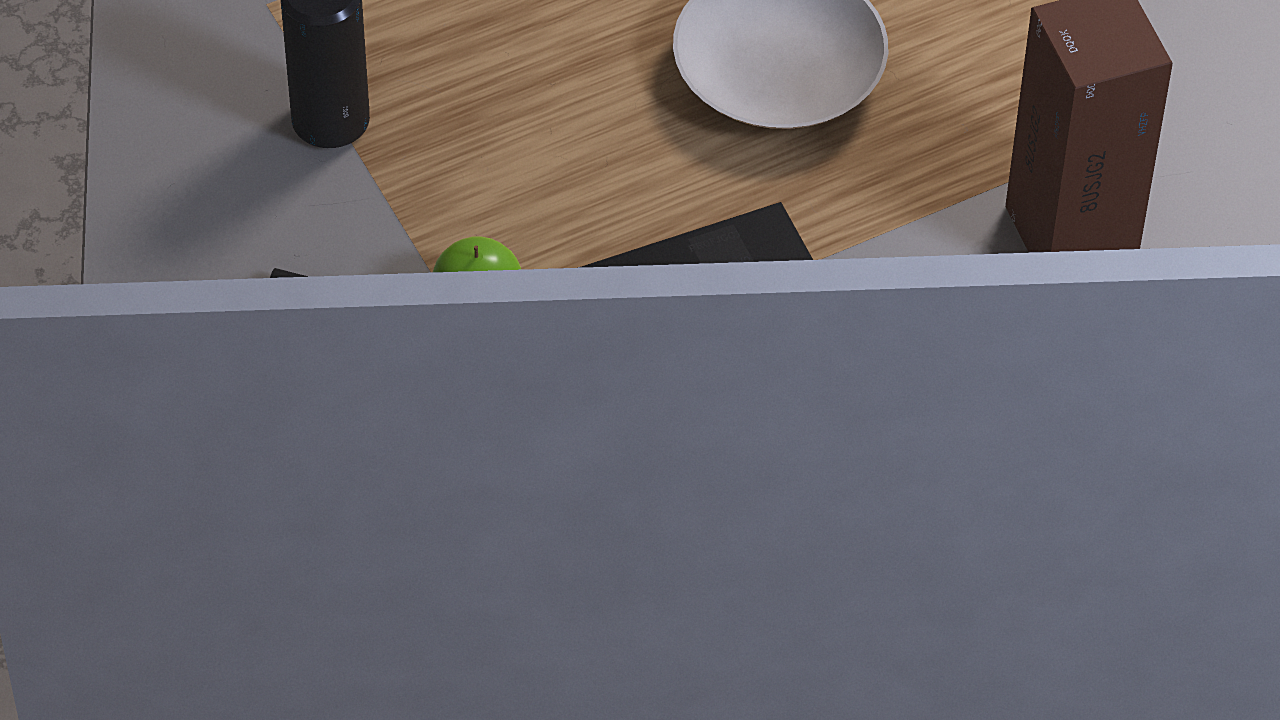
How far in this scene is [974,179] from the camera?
9.120 ft

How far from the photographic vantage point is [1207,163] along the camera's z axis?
2791 mm

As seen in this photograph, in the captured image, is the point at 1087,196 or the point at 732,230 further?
the point at 1087,196

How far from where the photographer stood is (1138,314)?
210.9 centimetres

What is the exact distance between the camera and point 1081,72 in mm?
2571

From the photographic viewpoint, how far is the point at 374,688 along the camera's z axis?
7.755 ft

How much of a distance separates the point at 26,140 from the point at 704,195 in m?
1.328

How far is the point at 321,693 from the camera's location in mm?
2365

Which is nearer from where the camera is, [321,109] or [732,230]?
[732,230]

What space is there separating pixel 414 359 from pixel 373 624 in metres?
0.251

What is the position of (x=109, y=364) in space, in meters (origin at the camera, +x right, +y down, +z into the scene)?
(-0.270, 0.002, 2.100)

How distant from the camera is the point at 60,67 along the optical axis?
3.989 m

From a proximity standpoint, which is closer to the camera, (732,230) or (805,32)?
(732,230)

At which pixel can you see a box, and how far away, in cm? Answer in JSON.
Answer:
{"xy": [1087, 126], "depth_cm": 259.9}

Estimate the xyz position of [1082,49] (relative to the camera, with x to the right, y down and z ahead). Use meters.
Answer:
(0.277, -0.194, 2.582)

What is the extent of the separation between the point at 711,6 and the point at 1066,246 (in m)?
0.320

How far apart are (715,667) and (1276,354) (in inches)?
15.89

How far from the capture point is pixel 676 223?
2755 mm

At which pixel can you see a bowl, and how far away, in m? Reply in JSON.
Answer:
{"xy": [781, 57], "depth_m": 2.836}
